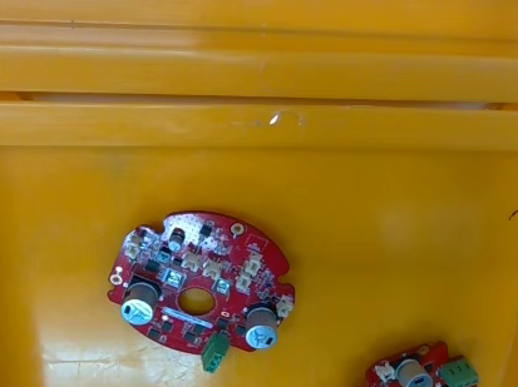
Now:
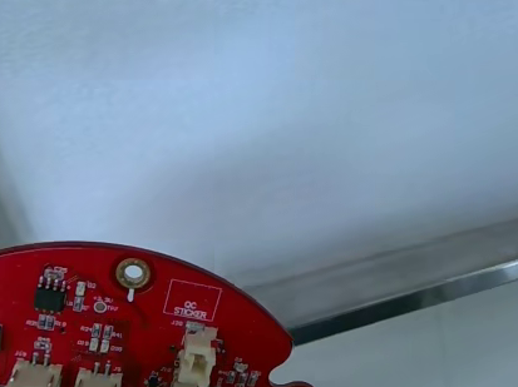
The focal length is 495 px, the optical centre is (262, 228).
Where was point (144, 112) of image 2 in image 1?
out of view
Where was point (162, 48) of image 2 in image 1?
out of view
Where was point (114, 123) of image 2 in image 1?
out of view
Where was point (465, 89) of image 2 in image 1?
out of view
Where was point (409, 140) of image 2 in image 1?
out of view
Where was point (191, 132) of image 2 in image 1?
out of view
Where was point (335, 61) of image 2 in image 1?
out of view
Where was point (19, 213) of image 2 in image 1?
out of view
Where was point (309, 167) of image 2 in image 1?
out of view
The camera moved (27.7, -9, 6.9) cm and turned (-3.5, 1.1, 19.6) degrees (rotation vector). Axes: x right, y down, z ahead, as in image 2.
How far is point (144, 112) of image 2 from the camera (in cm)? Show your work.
In image 1: out of view, so can't triangulate
Estimated depth ~ 18.7 cm
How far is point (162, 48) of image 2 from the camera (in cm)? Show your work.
In image 1: out of view, so can't triangulate
Estimated depth ~ 17.9 cm
